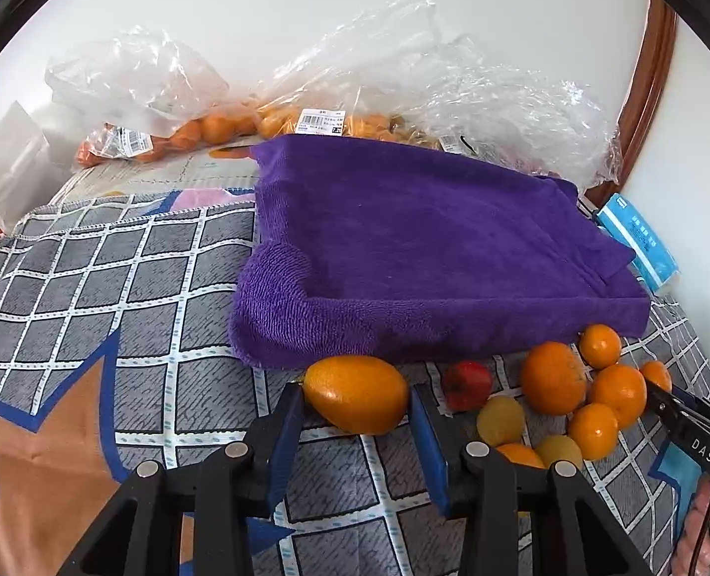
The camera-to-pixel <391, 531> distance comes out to 8.4 cm.
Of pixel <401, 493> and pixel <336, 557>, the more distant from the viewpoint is pixel <401, 493>.
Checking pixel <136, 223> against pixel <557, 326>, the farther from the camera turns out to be pixel <136, 223>.
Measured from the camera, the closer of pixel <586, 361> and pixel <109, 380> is pixel <109, 380>.
